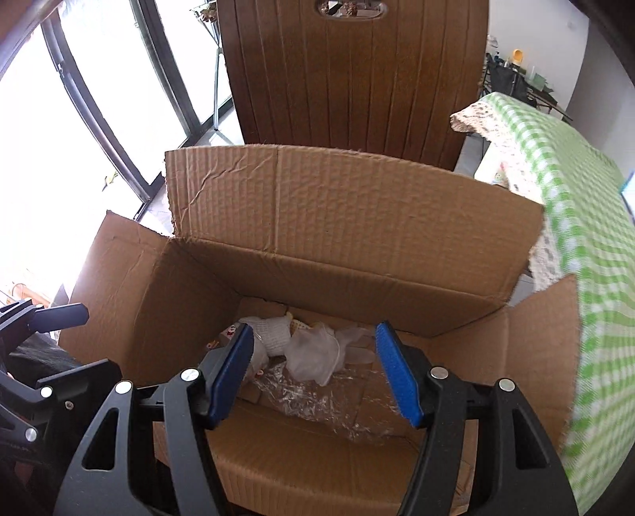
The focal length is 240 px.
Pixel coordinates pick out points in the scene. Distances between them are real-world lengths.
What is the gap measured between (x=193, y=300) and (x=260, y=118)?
0.295 m

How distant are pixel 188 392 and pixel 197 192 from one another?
16.0 cm

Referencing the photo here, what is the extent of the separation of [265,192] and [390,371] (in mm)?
133

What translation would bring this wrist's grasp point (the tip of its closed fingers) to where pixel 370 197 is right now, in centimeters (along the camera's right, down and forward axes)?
(3.2, -7.6, 1.5)

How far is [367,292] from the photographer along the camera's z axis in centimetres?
19.5

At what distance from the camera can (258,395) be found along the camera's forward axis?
0.290m

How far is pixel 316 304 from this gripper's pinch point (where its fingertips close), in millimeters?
143

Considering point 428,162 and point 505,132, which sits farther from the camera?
point 428,162

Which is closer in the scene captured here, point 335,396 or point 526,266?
point 526,266

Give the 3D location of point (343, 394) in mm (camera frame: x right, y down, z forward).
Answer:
(35, 168, 278)

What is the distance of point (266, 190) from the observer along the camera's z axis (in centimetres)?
15.9

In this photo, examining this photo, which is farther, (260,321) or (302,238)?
(260,321)

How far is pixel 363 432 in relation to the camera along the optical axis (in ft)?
0.828

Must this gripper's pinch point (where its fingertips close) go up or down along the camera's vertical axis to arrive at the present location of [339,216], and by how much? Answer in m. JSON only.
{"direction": "up", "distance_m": 0.066}

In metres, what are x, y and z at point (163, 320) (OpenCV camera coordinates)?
(-0.151, 0.057, 0.203)

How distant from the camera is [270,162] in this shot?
15.1 centimetres

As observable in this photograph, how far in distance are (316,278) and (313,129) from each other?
0.277 meters

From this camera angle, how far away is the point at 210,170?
0.164 meters

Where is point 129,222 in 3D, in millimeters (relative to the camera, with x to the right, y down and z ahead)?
(-181, -39, 183)

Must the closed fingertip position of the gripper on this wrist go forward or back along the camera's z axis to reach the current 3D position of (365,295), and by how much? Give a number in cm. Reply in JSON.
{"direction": "forward", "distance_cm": 7.2}

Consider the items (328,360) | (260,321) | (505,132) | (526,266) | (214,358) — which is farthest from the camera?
(260,321)

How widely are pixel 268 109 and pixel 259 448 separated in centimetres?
43.7

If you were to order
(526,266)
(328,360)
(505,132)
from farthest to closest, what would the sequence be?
1. (328,360)
2. (505,132)
3. (526,266)

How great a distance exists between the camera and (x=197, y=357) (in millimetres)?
263

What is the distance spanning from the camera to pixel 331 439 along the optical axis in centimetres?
22.6

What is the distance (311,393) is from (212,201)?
251 mm

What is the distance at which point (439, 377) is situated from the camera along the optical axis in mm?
68
